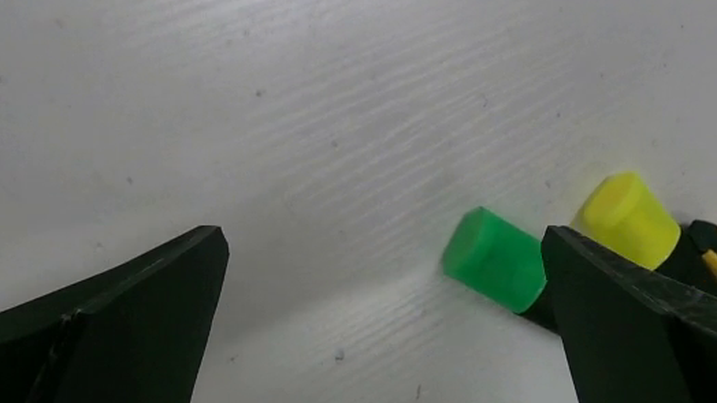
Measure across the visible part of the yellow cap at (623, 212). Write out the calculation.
Real size ~ 3.6 cm
Edge pixels: (593, 192), (674, 246)
Size in pixels = sqrt((674 - 593)**2 + (246 - 192)**2) = 97 px
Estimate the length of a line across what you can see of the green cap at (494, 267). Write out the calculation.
Real size ~ 2.5 cm
Edge pixels: (480, 293), (516, 229)
Size in pixels = sqrt((516 - 480)**2 + (293 - 229)**2) = 73 px
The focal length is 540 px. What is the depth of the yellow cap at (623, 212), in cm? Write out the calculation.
Distance = focal length * real size / size in pixels = 540 * 3.6 / 97 = 20.0 cm
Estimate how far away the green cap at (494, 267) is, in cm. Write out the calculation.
Distance = focal length * real size / size in pixels = 540 * 2.5 / 73 = 18.5 cm
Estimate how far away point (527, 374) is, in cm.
20.4
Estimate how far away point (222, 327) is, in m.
0.17
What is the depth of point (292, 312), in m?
0.17
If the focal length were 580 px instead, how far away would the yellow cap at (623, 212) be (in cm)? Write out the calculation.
Distance = focal length * real size / size in pixels = 580 * 3.6 / 97 = 21.5 cm
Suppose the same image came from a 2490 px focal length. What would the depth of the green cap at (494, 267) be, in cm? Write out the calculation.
Distance = focal length * real size / size in pixels = 2490 * 2.5 / 73 = 85.3 cm
